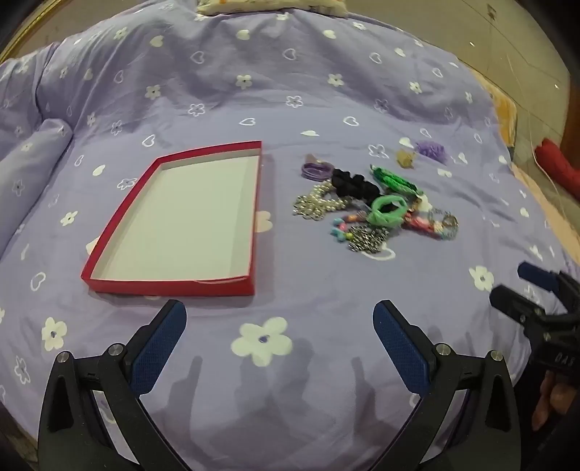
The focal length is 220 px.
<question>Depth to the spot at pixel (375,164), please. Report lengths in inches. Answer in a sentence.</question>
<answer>From the viewpoint of this photo, the spot at pixel (375,164) is 13.9 in away.</answer>
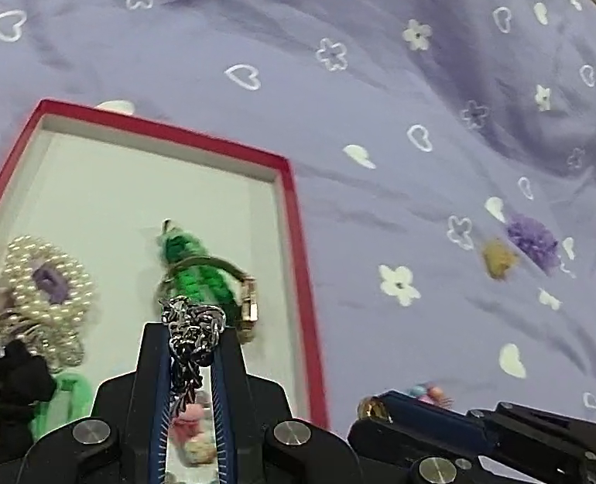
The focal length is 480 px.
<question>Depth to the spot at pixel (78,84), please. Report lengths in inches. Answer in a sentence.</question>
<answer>From the viewpoint of this photo, the spot at pixel (78,84) is 14.5 in away.</answer>
